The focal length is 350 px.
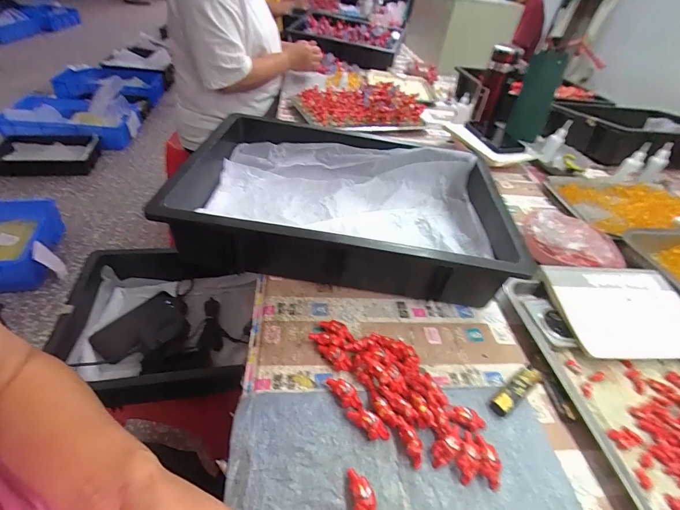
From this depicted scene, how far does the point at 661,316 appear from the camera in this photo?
0.462 meters

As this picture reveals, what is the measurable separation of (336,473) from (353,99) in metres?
0.924

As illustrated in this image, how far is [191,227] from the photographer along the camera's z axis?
0.389 metres

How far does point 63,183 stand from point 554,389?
2133mm

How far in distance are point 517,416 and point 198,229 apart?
1.287 ft

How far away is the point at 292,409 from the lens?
33.3 centimetres

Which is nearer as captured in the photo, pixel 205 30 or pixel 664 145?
pixel 664 145

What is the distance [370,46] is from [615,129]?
0.965 metres

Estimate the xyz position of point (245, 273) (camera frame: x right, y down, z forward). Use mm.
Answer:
(-203, 40, 749)

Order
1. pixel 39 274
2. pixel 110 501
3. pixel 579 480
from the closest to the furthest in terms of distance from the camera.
pixel 110 501, pixel 579 480, pixel 39 274

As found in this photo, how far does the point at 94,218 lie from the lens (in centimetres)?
155.6

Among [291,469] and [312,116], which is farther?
[312,116]

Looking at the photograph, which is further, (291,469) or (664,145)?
(664,145)

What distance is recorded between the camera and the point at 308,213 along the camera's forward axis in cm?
57.1

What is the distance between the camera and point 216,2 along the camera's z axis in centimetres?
103.0

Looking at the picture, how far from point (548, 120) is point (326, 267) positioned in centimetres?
73.5

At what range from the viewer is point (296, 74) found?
1.233 metres

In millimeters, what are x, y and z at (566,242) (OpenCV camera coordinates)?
(320, -18, 492)

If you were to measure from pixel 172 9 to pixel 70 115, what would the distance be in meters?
1.667

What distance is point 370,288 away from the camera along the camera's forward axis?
0.458m

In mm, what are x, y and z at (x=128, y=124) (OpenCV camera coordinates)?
(-1459, -898, 2401)

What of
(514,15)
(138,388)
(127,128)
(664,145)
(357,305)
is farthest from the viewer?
(127,128)

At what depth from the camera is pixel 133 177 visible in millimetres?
1837
